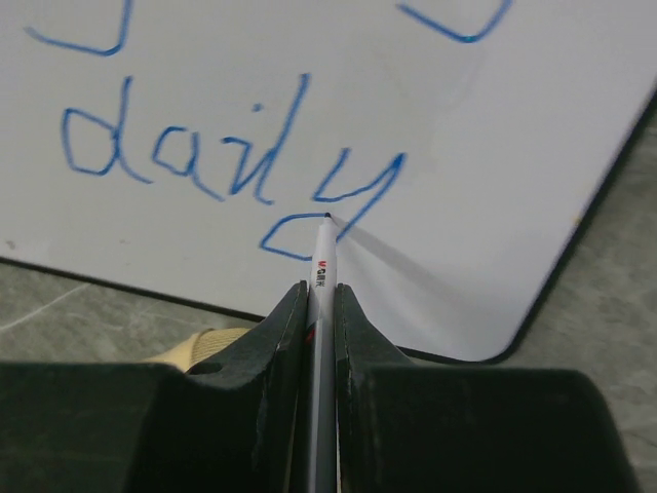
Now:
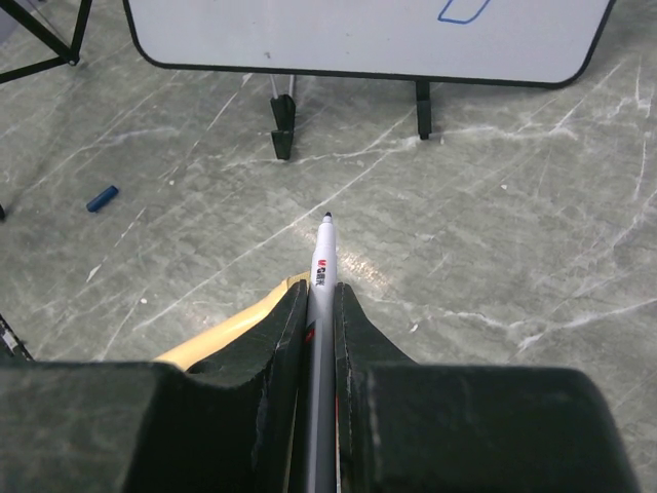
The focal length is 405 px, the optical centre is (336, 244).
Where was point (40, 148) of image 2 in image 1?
out of view
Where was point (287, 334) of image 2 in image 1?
on the gripper
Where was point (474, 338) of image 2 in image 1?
hidden
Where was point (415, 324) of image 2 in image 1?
hidden
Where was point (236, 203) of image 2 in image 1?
hidden
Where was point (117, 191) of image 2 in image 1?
out of view
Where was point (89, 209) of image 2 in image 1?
out of view
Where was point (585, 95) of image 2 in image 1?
out of view
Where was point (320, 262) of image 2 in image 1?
moved
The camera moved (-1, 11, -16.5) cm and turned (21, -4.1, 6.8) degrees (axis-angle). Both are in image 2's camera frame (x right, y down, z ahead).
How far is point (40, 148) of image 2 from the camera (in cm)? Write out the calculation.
Same point in image 1: out of view, so can't triangulate
Depth: about 57.2 cm
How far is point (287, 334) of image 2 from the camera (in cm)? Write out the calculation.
Same point in image 1: it moves with the camera, so can't triangulate
Depth: about 9.9 cm
